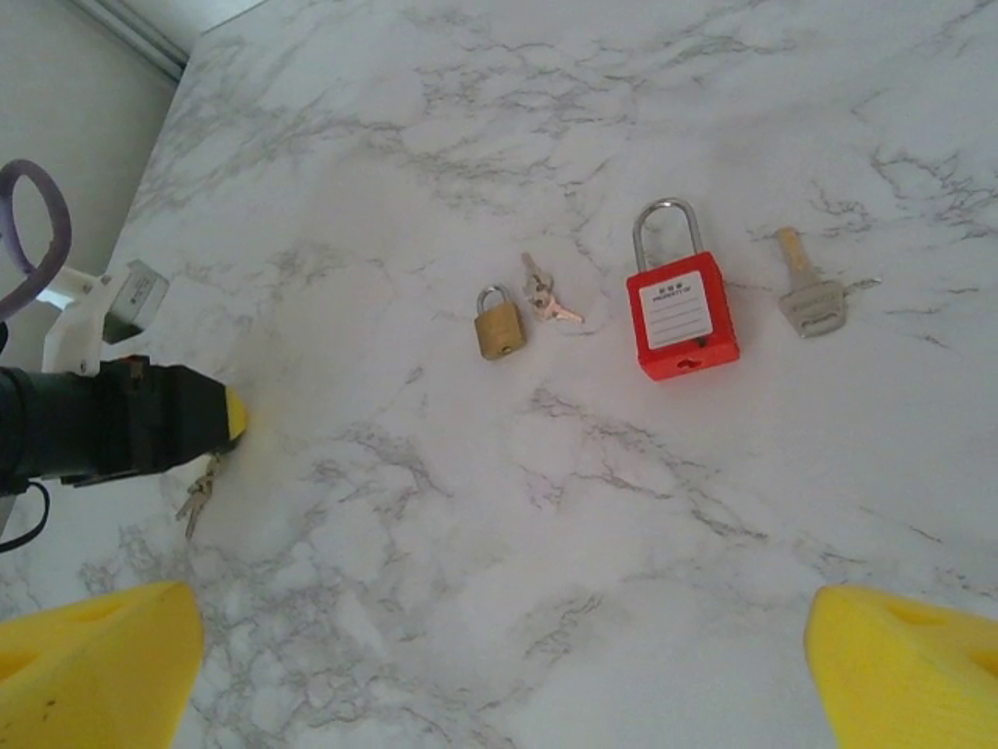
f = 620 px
If the key seen at (x=813, y=305) tows the brass padlock seen at (x=496, y=323) behind it, which way is the pair heading in the image, right or left?
A: right
B: left
A
Which way would you flick the red padlock seen at (x=683, y=331), right or left from the camera's view, to widen its gap to the brass padlock seen at (x=496, y=323)?
A: left
B: right
B
If the camera turned away from the key seen at (x=813, y=305) by mistake, from which edge of the view would the key seen at (x=813, y=305) leave, right or left?
A: left
B: right
B
